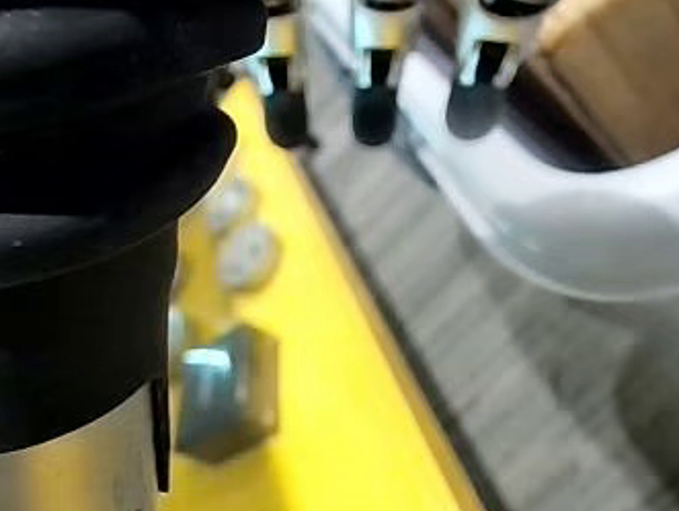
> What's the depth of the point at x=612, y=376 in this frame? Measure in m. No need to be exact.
Approximately 0.62 m.
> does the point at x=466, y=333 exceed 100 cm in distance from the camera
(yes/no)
no
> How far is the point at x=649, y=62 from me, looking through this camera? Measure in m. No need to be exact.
About 0.18 m.
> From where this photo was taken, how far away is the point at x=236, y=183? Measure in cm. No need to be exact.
That's 85 cm.
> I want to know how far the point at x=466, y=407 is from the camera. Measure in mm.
About 711 mm.
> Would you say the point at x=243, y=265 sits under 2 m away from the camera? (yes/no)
yes
